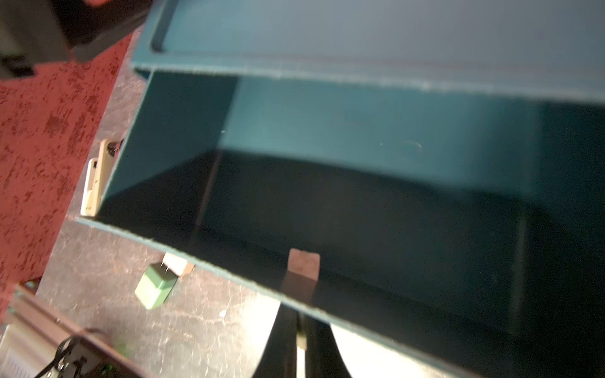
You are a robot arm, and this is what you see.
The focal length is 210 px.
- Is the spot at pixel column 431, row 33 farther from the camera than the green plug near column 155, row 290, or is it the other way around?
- The green plug near column 155, row 290, it's more distant.
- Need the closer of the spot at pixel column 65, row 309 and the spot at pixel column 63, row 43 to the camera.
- The spot at pixel column 63, row 43 sits closer.
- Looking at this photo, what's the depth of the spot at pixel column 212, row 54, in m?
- 0.086 metres from the camera.
